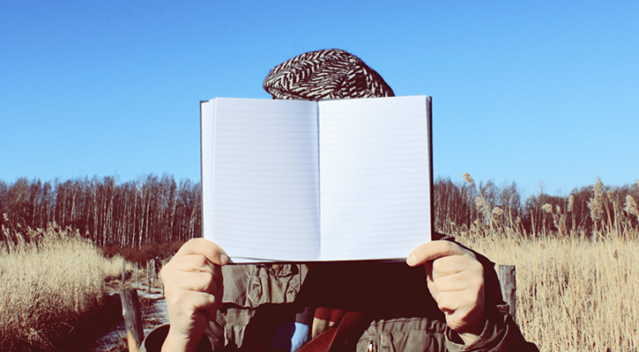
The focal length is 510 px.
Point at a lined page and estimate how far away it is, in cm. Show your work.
Position in the image: (374, 177)
Edges: (370, 258), (377, 99)
Apparent span = √((377 − 370)² + (258 − 99)²) = 159 px
True span ≈ 19.5 cm
Distance from the camera = focal length × true span ÷ apparent span = 510 × 19.5 ÷ 159 = 62.5 cm
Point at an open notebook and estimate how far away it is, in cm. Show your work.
Position in the image: (316, 177)
Edges: (202, 177), (431, 177)
Apparent span = 431 − 202 = 229 px
True span ≈ 28.0 cm
Distance from the camera = focal length × true span ÷ apparent span = 510 × 28.0 ÷ 229 = 62.4 cm
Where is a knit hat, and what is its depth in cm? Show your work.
Position in the image: (325, 77)
Edges: (264, 78), (382, 78)
Apparent span = 382 − 264 = 118 px
True span ≈ 20.9 cm
Distance from the camera = focal length × true span ÷ apparent span = 510 × 20.9 ÷ 118 = 90.3 cm
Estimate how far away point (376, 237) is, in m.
0.618
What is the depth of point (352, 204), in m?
0.623
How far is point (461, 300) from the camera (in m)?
0.627
